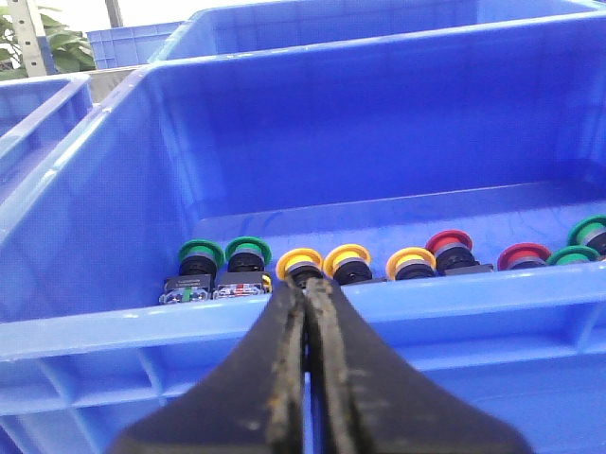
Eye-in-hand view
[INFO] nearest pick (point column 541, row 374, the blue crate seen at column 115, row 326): the blue crate seen at column 115, row 326
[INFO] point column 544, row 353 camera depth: 15 centimetres
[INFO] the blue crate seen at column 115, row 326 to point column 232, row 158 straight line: 32 centimetres
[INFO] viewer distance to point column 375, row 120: 43 centimetres
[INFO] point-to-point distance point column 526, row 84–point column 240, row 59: 25 centimetres
